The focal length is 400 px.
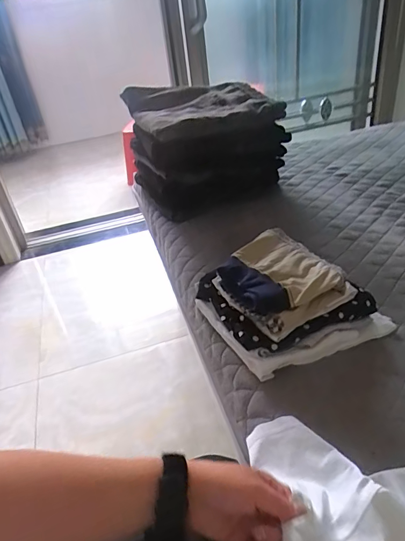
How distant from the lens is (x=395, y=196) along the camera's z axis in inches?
40.73

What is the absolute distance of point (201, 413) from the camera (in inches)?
44.93

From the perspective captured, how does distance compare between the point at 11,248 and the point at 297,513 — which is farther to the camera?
the point at 11,248

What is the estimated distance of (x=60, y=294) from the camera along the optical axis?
5.718 ft

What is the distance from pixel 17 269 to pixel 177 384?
3.588 ft

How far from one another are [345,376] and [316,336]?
0.069m

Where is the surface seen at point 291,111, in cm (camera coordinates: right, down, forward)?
(45.9, -81.4, 206.7)

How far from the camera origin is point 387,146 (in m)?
1.288

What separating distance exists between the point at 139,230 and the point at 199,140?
1.220 metres

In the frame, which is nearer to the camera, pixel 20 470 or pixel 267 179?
pixel 20 470

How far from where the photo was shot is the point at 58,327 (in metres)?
1.485

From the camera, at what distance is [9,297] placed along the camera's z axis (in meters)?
1.786

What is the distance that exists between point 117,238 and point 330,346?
1.601 metres

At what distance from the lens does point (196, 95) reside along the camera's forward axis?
1.038 m

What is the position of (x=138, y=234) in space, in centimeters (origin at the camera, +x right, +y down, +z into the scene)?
(-32.9, -18.4, 208.0)

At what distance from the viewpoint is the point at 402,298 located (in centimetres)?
72.7

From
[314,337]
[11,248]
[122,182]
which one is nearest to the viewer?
[314,337]

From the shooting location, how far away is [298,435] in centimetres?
49.2

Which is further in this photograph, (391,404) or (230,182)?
(230,182)

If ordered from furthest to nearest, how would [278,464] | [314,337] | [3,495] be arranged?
1. [314,337]
2. [278,464]
3. [3,495]

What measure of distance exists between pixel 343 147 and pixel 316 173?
0.202 metres

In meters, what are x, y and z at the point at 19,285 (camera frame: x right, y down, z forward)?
(-0.832, 0.067, 1.828)

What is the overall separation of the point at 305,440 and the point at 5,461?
1.094ft
